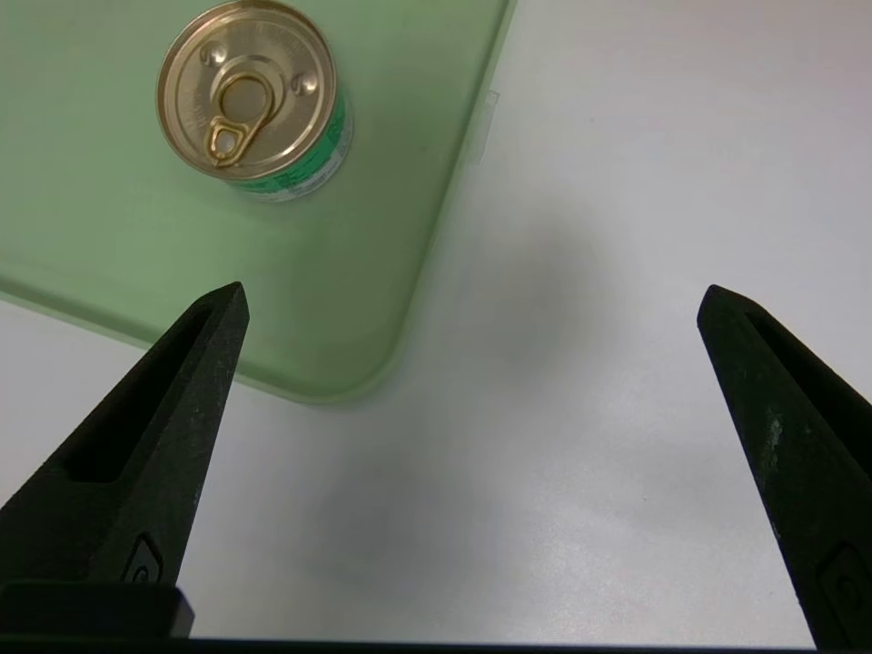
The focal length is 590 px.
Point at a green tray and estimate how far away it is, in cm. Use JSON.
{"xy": [13, 183], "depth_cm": 25.3}
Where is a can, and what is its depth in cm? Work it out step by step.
Pixel: (252, 101)
Endpoints: (165, 132), (336, 75)
Span in the image = sqrt((336 - 165)**2 + (132 - 75)**2) = 180 px
Real span ~ 6.4 cm
Depth = focal length * real span / span in the image = 590 * 6.4 / 180 = 21.0 cm
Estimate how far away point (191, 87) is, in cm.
20.7
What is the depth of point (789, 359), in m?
0.090
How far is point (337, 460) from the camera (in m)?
0.230
